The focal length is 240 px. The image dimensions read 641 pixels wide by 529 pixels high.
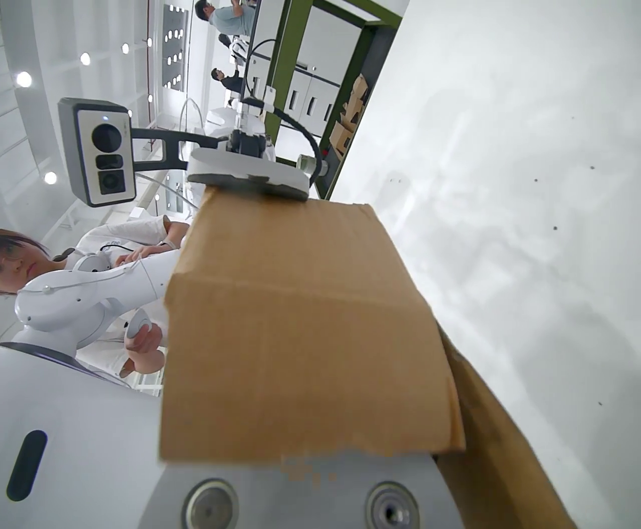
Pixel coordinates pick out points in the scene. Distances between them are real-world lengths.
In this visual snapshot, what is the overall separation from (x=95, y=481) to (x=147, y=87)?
7.218 metres

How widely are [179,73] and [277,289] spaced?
278.81 inches

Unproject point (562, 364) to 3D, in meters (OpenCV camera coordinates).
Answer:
(0.191, 0.088, 0.164)

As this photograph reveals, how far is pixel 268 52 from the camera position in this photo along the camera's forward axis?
41.95 inches

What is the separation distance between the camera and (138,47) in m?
4.571

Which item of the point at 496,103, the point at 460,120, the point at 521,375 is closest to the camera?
the point at 521,375

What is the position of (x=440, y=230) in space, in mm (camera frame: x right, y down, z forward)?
(158, -24, 292)

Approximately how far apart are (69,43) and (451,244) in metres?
5.703

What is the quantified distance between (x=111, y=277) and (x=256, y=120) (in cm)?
40.3

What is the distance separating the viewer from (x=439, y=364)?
0.065 m

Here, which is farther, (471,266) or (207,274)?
(471,266)

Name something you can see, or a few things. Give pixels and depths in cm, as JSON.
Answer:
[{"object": "table", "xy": [501, 149], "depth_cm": 22.7}]

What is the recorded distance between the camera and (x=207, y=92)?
5.161 meters

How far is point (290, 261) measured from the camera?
7.8 centimetres

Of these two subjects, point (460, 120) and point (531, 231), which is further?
point (460, 120)

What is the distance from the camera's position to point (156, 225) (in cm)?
72.8

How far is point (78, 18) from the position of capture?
3.136 metres

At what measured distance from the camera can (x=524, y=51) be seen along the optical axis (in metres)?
0.205
